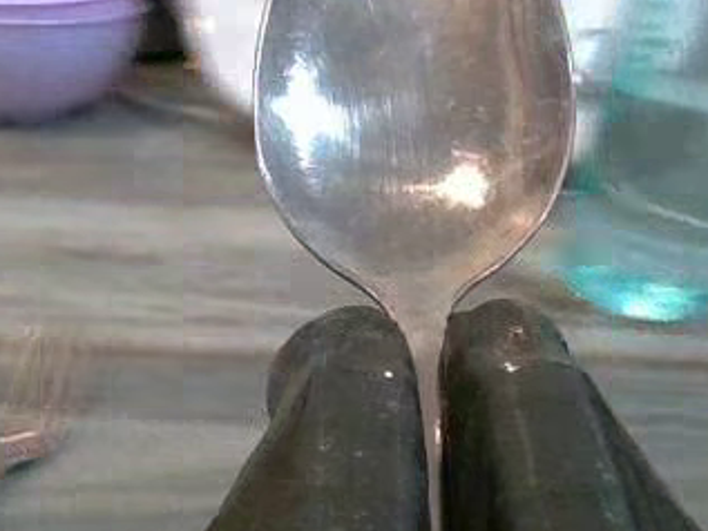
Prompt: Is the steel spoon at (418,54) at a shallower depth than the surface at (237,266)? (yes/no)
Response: Yes

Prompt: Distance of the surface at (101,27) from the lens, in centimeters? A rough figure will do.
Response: 46 centimeters

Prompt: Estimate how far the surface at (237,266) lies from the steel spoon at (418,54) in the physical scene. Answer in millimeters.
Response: 247 millimeters

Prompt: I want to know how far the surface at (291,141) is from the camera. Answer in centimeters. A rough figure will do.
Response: 12 centimeters

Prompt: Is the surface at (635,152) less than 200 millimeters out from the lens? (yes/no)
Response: No

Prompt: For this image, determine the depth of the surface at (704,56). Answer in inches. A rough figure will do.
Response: 13 inches

